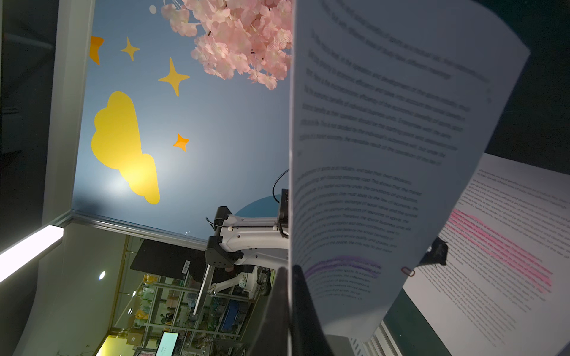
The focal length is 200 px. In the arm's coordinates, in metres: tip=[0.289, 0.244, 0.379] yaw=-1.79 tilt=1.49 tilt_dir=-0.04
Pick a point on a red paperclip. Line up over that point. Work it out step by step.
Red paperclip: pixel (407, 271)
Where the gripper would land: right of the picture
Error right in the picture ≈ -0.004 m
Error up in the picture ≈ 0.026 m
Picture right, in the arm's axes = (cos(yaw), sin(yaw)) = (cos(-1.79), sin(-1.79)) = (-0.217, -0.976)
Picture up, in the arm's axes = (-sin(yaw), cos(yaw)) = (0.976, -0.217)
Move = error right × picture right + error up × picture up = -0.004 × (-0.217, -0.976) + 0.026 × (0.976, -0.217) = (0.026, -0.002) m
Target = tip + move = (0.289, 0.244) + (0.026, -0.002) = (0.315, 0.242) m
Distance to move = √(0.026² + (-0.002)²) = 0.026 m
Already lined up (within 0.02 m)? 0.026 ≥ 0.02, so no
